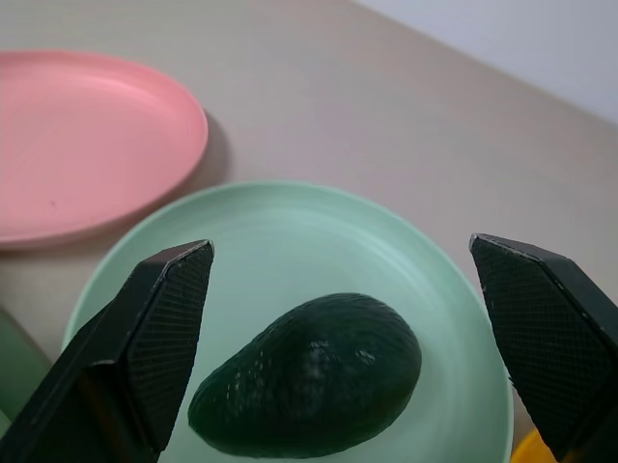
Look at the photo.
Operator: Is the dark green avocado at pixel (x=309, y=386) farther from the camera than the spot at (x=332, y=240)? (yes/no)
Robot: No.
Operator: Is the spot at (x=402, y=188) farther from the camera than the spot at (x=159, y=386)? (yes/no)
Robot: Yes.
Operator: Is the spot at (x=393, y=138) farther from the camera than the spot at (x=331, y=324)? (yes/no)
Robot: Yes.
